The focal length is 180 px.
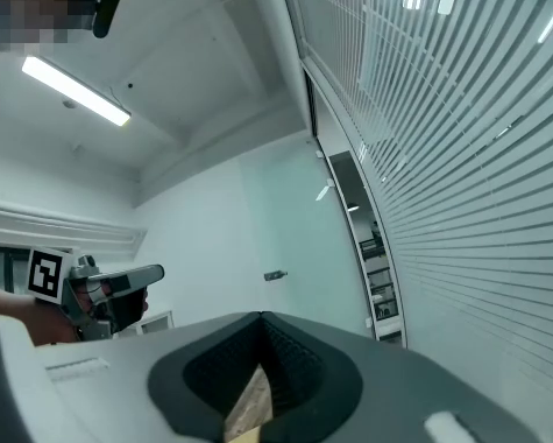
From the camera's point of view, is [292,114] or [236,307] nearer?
[236,307]

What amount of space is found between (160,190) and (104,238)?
3.844ft

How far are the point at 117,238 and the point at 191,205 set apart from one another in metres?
1.506

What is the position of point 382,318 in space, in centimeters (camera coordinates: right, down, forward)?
(121.6, 108.3, 169.0)

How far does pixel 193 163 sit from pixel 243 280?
1.786 metres

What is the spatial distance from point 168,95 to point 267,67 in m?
1.324

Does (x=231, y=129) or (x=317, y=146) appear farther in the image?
(x=231, y=129)

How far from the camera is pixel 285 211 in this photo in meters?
1.768

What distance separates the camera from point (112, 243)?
2.070m

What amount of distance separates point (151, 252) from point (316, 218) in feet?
7.727

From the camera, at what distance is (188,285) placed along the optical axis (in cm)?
197.3

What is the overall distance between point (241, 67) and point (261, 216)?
1.788m

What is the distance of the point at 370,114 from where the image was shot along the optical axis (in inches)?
22.17

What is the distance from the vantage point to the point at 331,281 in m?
1.561

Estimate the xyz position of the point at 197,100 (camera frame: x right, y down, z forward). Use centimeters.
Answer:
(-106.5, -168.9, 202.4)

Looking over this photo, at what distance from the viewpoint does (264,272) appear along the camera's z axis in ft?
5.683

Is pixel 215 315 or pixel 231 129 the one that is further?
pixel 231 129

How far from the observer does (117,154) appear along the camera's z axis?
7.095ft

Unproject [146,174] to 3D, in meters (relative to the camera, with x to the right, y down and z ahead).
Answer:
(-2.320, -0.870, 2.620)

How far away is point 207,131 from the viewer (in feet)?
7.750

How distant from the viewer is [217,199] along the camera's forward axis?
2.027 metres
